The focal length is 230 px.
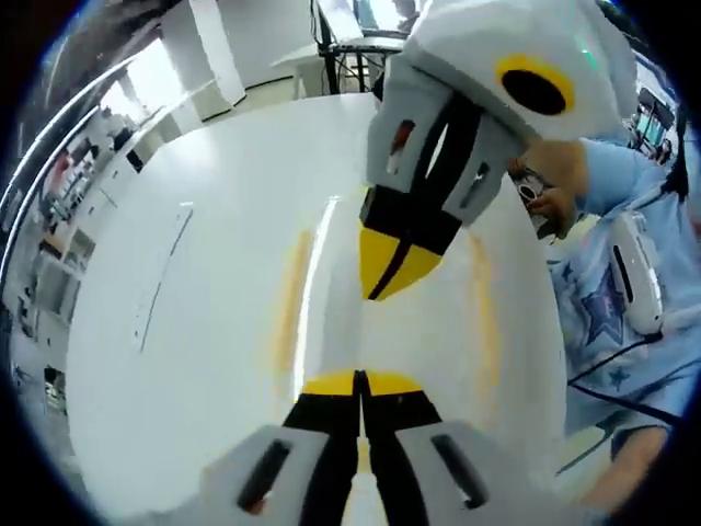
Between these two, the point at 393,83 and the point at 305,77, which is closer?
the point at 393,83

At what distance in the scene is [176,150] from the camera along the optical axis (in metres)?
0.58

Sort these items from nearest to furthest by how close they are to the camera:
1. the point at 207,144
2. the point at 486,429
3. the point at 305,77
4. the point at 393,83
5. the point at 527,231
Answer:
the point at 393,83 < the point at 486,429 < the point at 527,231 < the point at 207,144 < the point at 305,77

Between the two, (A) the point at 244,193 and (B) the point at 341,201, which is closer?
(B) the point at 341,201

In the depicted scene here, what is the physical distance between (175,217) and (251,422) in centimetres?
40.6

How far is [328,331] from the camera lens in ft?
0.72

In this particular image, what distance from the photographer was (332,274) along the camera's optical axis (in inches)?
9.89

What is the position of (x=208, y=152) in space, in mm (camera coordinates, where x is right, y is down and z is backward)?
(-401, -295, -480)

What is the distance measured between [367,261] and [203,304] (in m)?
0.25

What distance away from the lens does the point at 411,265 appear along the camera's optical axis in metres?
0.13

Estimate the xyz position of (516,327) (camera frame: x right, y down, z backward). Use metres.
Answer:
(0.167, 0.069, -0.193)

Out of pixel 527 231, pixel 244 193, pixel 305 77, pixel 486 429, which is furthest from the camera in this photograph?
pixel 305 77

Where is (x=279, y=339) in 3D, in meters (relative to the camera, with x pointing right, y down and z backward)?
(-0.080, 0.080, -0.220)

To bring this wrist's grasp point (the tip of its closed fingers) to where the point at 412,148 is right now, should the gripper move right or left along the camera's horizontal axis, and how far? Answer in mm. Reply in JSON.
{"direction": "right", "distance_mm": 28}

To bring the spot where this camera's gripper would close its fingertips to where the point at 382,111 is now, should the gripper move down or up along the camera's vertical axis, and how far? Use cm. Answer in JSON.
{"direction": "up", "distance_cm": 11.8}

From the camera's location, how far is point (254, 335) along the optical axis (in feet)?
0.74

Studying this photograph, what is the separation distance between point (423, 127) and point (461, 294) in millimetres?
180

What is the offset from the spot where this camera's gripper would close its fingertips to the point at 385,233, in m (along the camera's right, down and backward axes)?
(0.017, -0.065, 0.008)

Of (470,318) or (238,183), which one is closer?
(470,318)

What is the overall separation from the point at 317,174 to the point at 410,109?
28.1 cm

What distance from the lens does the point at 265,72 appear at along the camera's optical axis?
3243 millimetres

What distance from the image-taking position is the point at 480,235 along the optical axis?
10.06 inches

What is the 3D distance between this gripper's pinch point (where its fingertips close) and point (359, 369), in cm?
8.8

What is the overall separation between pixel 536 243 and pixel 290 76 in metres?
5.13

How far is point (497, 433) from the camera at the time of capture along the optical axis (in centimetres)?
14.2

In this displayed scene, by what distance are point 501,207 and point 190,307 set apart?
0.45m

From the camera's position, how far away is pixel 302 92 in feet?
7.21
